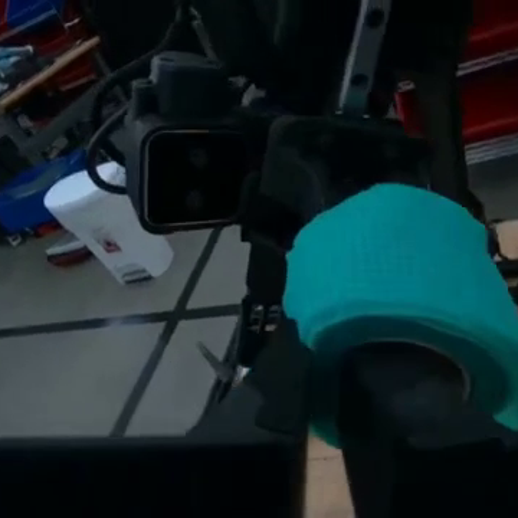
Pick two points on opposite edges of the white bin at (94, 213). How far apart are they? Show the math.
True size ≈ 67.8 cm
Edges: (64, 180), (159, 275)
Size in pixels = √((159 - 64)² + (275 - 180)²) = 134 px
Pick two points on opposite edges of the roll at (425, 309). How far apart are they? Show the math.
True size ≈ 4.7 cm
Edges: (297, 321), (513, 301)
Size in pixels = √((513 - 297)² + (321 - 301)²) = 217 px
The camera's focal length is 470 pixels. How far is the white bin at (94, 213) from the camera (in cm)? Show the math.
Depth = focal length · true size / size in pixels = 470 · 67.8 / 134 = 237.8 cm
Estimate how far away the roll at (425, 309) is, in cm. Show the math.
Depth = focal length · true size / size in pixels = 470 · 4.7 / 217 = 10.2 cm
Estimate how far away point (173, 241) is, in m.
2.755
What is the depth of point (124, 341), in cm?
220.1
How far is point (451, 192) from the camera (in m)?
0.565
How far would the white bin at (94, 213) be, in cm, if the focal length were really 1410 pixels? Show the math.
Depth = focal length · true size / size in pixels = 1410 · 67.8 / 134 = 713.4 cm
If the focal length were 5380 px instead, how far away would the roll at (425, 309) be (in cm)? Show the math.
Depth = focal length · true size / size in pixels = 5380 · 4.7 / 217 = 116.5 cm
